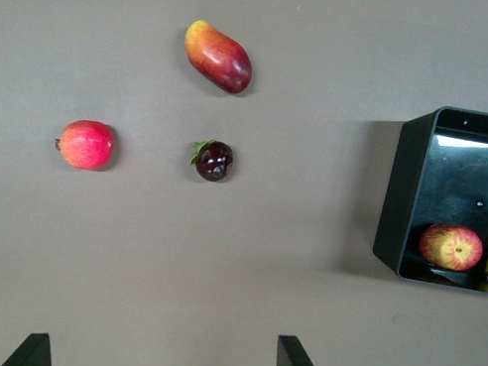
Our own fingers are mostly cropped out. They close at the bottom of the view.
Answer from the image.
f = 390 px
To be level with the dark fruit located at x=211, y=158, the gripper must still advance 41.8 centimeters.
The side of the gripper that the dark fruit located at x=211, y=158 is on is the right.
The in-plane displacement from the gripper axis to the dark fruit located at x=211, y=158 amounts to 4.5 centimeters right and 10.2 centimeters up.
